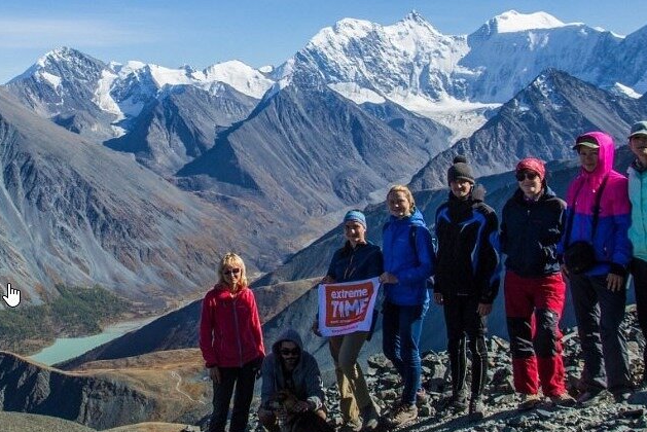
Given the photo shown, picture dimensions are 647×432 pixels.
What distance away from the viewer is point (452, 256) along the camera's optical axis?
366 inches

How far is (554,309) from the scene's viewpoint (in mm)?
8995

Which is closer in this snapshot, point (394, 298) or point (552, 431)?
point (552, 431)

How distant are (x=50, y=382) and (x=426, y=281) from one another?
5865cm

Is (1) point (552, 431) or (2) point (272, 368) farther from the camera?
(2) point (272, 368)

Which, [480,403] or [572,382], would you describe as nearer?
[480,403]

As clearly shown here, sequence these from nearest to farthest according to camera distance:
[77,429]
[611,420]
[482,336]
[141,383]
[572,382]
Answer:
[611,420] → [482,336] → [572,382] → [77,429] → [141,383]

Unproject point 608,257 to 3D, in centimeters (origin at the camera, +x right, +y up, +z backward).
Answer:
(298, -44, -871)

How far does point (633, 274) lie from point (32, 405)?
196ft

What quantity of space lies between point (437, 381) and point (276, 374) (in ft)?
12.1

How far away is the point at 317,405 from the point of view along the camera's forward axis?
9.41m

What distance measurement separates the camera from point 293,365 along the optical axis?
31.8 ft

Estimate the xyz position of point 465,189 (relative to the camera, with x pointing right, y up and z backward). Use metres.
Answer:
(1.56, 0.29, -9.18)

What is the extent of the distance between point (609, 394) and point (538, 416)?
914 mm

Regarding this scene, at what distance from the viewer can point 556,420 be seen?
8.26 metres

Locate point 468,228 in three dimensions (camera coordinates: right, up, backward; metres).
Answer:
(1.59, -0.14, -9.18)

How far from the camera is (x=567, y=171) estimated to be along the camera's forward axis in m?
77.2

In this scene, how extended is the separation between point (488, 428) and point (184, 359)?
66092mm

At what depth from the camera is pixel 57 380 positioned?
62988 millimetres

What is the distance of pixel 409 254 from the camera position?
9.67 metres

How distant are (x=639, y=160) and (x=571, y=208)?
90 centimetres

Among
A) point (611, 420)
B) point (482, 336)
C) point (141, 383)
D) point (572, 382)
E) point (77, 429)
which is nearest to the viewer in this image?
point (611, 420)

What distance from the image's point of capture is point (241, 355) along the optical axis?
32.3 ft
